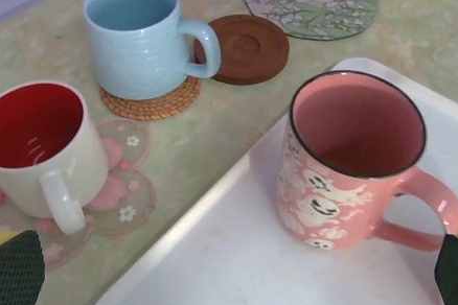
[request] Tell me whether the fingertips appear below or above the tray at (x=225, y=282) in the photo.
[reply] Above.
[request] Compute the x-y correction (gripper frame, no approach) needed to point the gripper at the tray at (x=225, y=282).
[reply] Left: 0.4 inches, down: 7.8 inches.
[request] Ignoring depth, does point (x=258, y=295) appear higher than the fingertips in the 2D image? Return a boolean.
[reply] False.
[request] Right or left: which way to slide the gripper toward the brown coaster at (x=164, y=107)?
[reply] Left.
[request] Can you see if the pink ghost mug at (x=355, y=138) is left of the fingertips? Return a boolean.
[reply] False
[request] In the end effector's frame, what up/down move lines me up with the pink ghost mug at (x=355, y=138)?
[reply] Down: 4.3 inches.
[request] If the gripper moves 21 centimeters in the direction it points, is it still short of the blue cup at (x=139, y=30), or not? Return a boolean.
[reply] True
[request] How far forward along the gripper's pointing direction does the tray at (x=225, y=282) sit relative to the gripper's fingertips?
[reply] 5.2 inches.
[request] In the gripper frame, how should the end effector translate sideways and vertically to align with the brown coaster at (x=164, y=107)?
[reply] Left: 3.0 inches, down: 5.4 inches.
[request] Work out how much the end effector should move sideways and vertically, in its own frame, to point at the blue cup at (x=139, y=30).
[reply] Left: 3.5 inches, down: 2.0 inches.
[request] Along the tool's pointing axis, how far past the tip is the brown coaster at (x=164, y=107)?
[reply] 11.4 inches.
